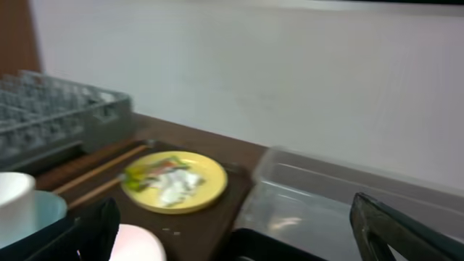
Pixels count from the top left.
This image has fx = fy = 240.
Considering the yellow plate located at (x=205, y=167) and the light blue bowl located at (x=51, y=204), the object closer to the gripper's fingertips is the light blue bowl.
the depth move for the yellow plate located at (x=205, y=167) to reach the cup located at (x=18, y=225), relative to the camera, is closer
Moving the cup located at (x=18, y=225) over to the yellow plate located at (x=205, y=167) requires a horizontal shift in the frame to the right.
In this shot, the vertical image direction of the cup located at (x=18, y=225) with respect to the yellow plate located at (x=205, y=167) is down.
